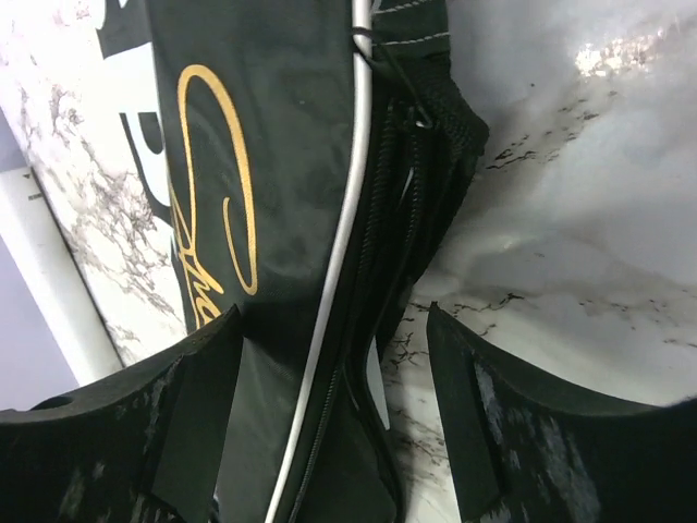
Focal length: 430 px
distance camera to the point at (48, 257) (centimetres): 60
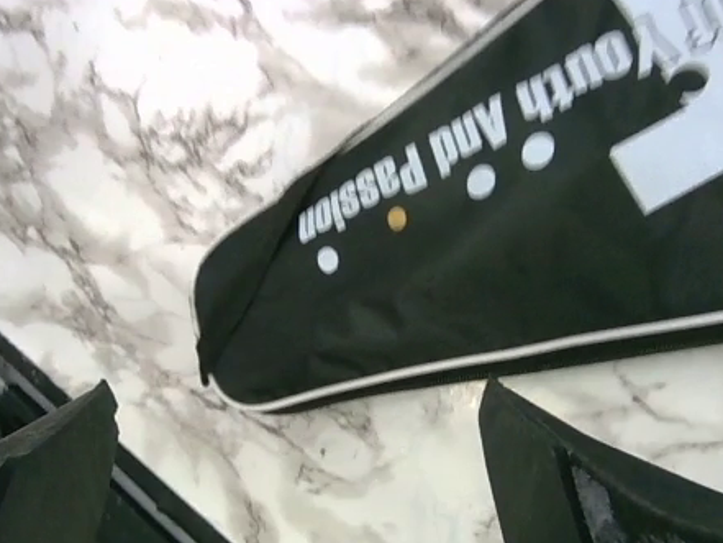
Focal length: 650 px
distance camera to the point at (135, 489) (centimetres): 41
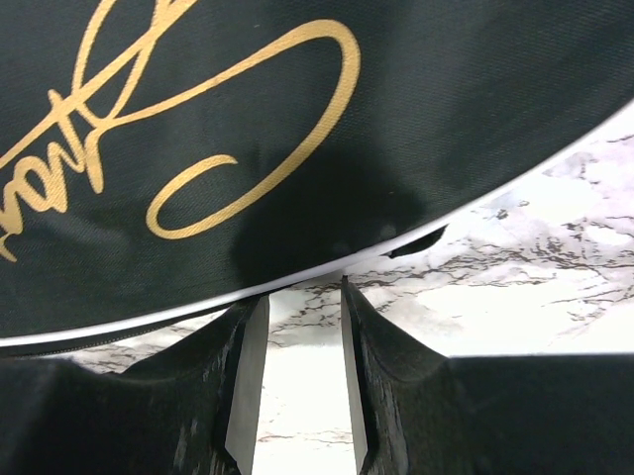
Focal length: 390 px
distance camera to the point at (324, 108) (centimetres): 11
